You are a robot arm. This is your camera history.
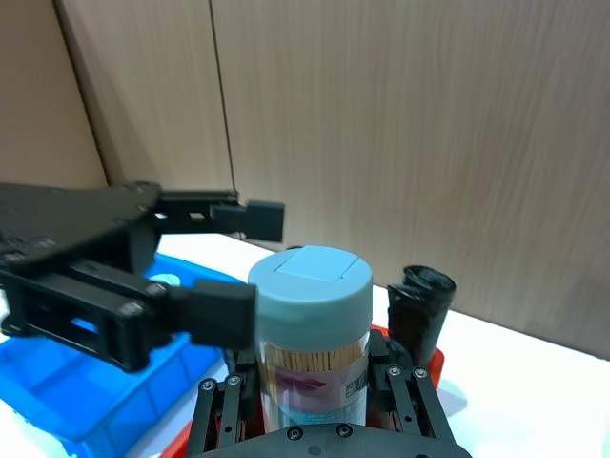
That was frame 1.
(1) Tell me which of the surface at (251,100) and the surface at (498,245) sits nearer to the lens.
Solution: The surface at (498,245)
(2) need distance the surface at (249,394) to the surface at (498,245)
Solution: Approximately 41.8 cm
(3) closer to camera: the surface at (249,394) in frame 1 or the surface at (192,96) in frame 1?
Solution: The surface at (249,394) in frame 1
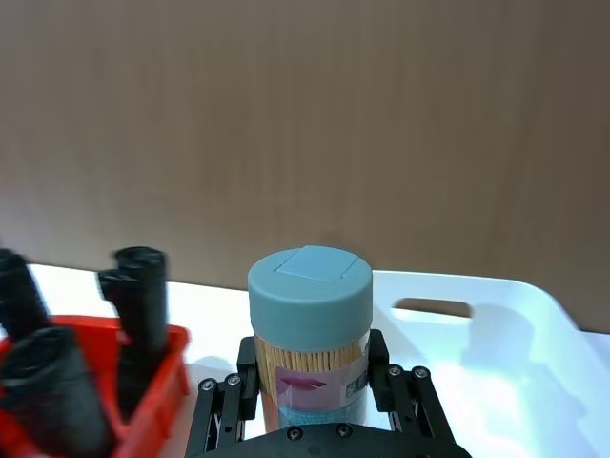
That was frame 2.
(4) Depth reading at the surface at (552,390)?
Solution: Approximately 31.9 cm
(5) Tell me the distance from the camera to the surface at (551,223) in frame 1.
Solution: Approximately 41.6 cm
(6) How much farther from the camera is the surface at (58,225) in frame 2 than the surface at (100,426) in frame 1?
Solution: 23.9 cm
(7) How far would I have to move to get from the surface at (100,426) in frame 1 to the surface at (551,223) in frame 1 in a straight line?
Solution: Approximately 49.3 cm
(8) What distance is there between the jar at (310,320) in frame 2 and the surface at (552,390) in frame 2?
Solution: Approximately 31.2 cm
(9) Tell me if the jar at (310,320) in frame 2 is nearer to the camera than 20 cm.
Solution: Yep
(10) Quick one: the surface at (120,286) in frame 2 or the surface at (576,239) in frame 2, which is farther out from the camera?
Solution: The surface at (576,239) in frame 2
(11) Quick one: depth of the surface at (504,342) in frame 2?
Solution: Approximately 37.5 cm
